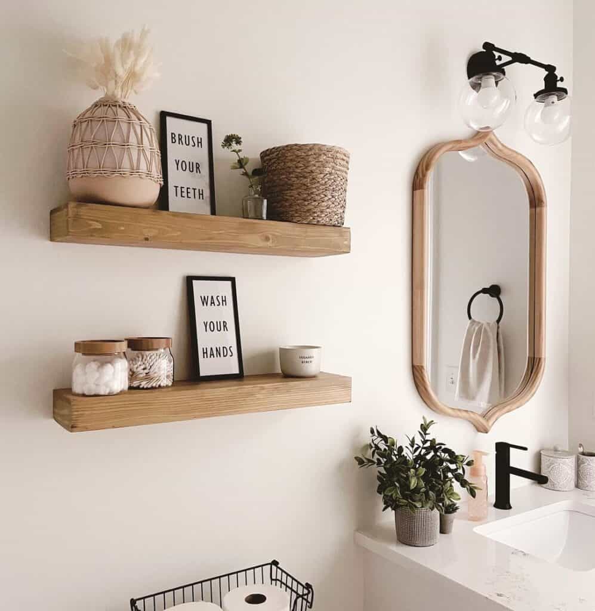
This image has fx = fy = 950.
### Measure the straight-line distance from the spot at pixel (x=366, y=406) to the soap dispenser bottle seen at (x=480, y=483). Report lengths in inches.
14.8 inches.

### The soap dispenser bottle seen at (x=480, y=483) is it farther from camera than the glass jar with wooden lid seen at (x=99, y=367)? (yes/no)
Yes.

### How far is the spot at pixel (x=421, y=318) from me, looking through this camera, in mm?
2475 millimetres.

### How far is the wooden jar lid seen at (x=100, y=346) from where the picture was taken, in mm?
1847 millimetres.

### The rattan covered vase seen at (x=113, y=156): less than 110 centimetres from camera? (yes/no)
No.

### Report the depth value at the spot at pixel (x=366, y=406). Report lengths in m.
2.399 metres.

